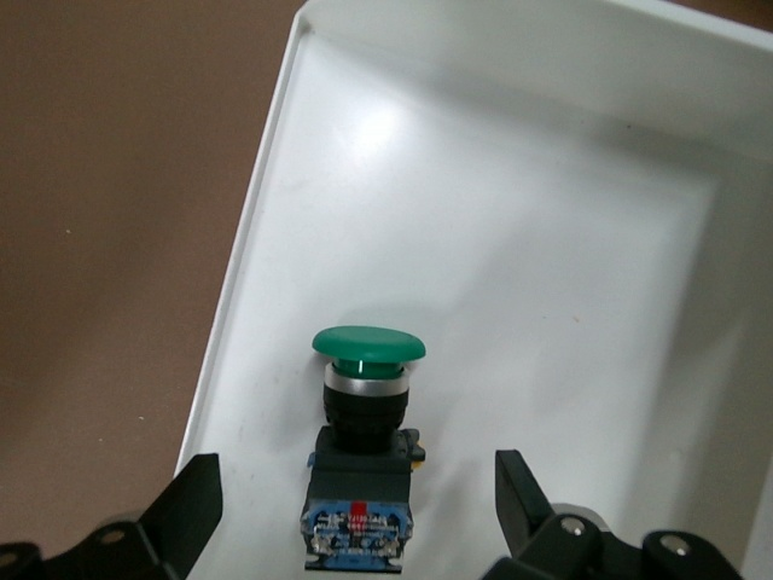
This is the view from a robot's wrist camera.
jaw alignment to the button at pixel [360, 441] (mm): 1 right, then 12 up
the button at pixel [360, 441] z-depth (mm): 152
